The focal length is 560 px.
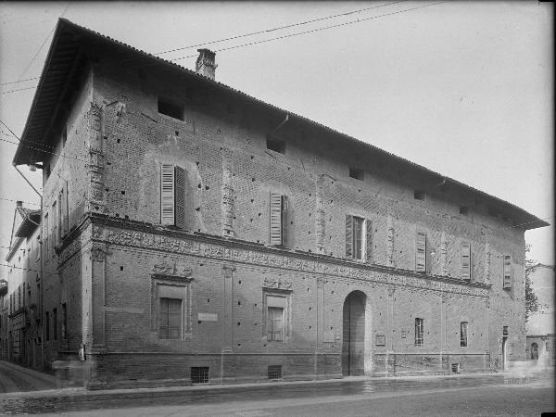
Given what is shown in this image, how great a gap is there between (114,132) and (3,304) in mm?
35597

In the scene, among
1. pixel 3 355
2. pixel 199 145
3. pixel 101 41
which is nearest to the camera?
pixel 101 41

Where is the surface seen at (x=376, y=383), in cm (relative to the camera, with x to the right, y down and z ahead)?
(337, 597, 1906)

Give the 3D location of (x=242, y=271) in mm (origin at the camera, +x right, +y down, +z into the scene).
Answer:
(-1161, 2036, 18156)

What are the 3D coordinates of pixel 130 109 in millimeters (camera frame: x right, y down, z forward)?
(-4276, -2855, 16141)

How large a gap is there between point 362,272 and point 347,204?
2.85m

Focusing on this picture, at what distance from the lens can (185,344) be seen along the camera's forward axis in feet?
53.7

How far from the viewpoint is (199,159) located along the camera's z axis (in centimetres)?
1753

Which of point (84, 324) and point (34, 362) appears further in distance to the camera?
point (34, 362)

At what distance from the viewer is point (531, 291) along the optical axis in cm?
4575

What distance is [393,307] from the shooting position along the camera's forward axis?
23.9m

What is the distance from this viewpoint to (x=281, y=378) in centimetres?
1867

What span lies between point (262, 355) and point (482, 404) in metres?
7.53

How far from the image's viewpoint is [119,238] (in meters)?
15.3

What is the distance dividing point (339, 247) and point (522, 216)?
1590 cm

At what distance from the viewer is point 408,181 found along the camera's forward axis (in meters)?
25.4

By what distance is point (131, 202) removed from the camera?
15.8 metres

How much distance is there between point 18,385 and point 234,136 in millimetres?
10134

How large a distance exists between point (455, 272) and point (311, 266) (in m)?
10.6

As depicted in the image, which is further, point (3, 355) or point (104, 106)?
point (3, 355)

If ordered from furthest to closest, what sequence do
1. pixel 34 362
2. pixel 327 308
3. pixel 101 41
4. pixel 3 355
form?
pixel 3 355 > pixel 34 362 > pixel 327 308 > pixel 101 41

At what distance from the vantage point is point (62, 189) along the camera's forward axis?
722 inches

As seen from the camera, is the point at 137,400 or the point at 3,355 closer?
the point at 137,400
